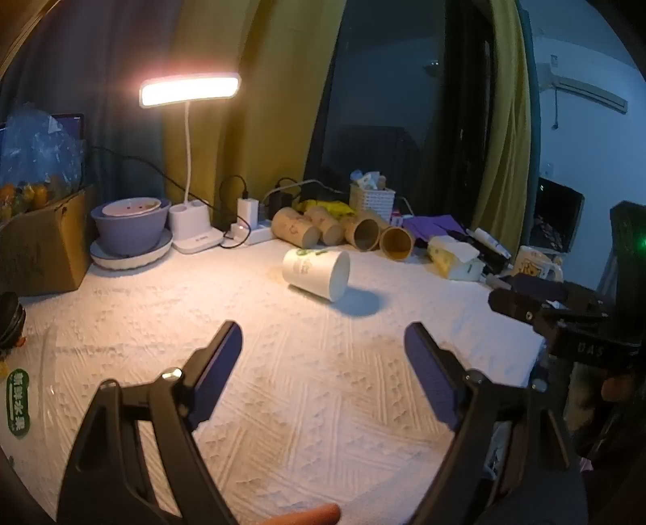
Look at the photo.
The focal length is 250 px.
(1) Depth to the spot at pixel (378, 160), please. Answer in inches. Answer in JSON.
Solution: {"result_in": 31.2}
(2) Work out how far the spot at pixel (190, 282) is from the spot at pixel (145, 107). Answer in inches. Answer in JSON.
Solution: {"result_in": 10.6}
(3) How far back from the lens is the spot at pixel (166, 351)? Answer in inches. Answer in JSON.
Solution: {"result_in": 8.1}
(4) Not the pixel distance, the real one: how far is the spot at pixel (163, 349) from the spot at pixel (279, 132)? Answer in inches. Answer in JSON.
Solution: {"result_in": 18.7}
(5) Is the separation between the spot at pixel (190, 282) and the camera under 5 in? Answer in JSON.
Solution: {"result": false}
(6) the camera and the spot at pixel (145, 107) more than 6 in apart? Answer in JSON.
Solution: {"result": true}
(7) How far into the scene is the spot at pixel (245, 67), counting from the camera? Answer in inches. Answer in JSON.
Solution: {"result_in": 14.8}
